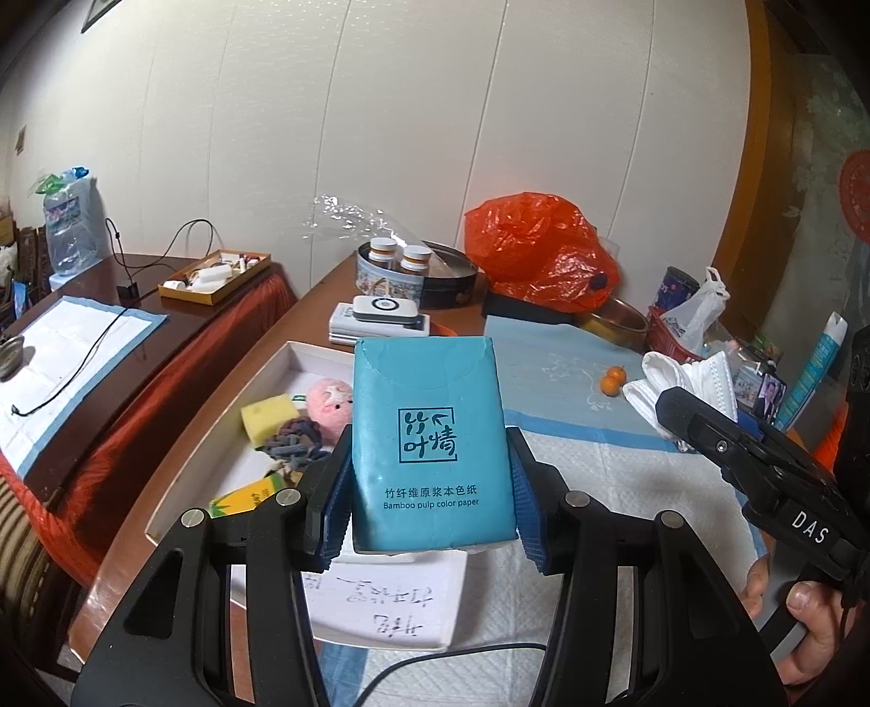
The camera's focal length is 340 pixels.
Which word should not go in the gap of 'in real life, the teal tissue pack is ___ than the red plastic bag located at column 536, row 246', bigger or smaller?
bigger
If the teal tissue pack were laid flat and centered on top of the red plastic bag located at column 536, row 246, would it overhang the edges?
no
